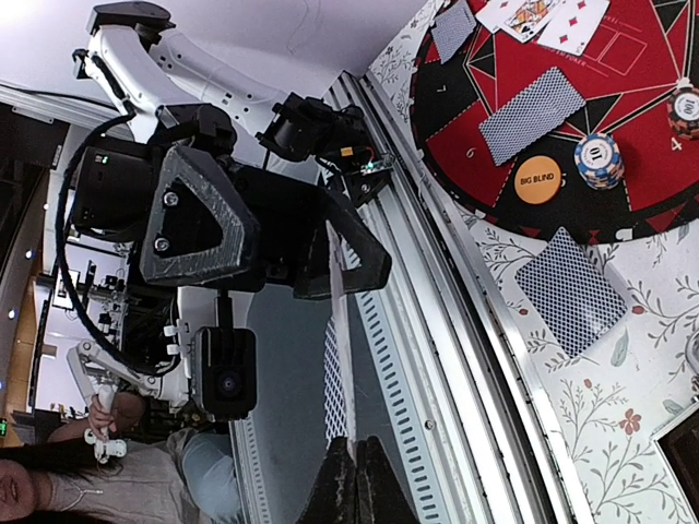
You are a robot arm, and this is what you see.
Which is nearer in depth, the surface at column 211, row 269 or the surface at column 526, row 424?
the surface at column 211, row 269
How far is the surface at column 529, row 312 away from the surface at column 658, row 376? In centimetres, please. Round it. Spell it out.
thirteen centimetres
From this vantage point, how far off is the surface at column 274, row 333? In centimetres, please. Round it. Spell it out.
sixty-two centimetres
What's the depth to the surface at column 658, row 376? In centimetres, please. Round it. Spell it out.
twenty centimetres
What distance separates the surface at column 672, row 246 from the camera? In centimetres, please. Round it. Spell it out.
twenty-one centimetres
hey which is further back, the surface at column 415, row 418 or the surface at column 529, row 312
the surface at column 415, row 418
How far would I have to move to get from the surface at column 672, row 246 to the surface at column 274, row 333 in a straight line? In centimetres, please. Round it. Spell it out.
fifty-eight centimetres
